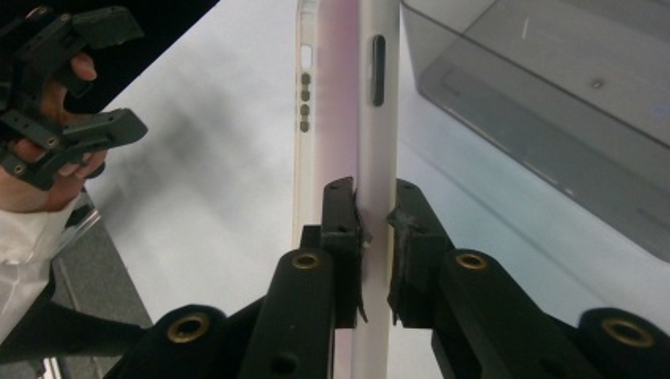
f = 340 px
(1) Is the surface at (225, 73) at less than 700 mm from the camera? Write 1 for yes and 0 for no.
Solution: 1
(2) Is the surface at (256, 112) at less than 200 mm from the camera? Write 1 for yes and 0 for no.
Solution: 0
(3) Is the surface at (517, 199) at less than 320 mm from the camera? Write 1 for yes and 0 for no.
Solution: 1
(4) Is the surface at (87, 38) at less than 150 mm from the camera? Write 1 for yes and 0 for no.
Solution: 0
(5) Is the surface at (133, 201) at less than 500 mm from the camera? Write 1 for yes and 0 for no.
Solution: 1
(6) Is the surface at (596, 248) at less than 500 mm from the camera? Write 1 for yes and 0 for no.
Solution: 1
